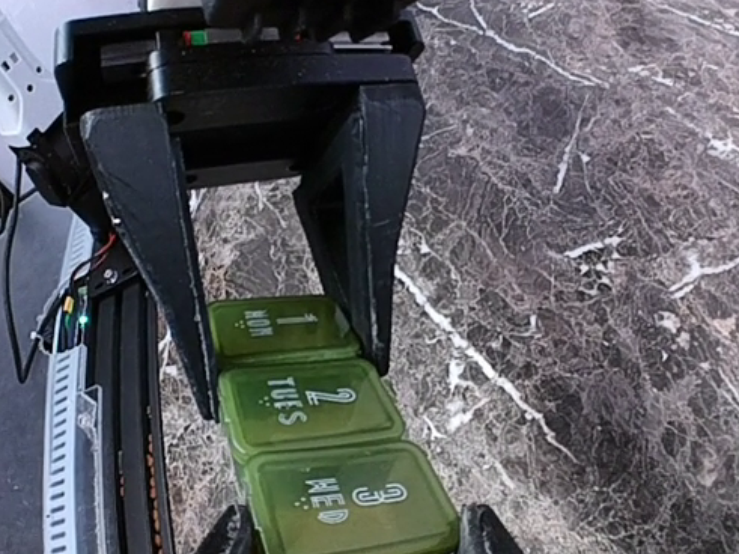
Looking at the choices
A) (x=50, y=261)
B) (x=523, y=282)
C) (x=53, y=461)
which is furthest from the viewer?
(x=50, y=261)

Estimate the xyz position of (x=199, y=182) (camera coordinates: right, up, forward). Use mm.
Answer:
(-57, 31, 164)

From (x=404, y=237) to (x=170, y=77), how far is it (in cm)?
26.8

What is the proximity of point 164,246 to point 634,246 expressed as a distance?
0.29 meters

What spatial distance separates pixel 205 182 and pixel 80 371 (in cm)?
31.6

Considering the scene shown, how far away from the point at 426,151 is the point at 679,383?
0.851 feet

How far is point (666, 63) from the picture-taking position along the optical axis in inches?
15.01

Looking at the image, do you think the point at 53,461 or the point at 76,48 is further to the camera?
the point at 53,461

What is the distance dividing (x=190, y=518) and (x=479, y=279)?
23.9 centimetres

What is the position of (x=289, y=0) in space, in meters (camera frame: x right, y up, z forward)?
(-0.012, 0.043, 0.071)

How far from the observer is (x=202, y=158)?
15.1 cm

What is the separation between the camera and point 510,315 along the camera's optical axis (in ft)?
0.99

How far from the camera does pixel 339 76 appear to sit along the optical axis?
0.12m

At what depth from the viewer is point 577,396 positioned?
26.1 centimetres

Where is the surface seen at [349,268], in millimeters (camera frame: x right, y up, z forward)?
(-5, 2, 140)

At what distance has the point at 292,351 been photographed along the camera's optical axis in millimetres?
131

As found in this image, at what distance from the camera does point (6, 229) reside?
0.60 m

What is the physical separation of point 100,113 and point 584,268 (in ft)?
0.93

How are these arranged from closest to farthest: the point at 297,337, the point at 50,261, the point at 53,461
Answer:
1. the point at 297,337
2. the point at 53,461
3. the point at 50,261

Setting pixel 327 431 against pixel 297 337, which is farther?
pixel 297 337

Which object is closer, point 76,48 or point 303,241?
point 76,48

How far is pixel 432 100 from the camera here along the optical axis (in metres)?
0.45

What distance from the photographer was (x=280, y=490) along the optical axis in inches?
3.67
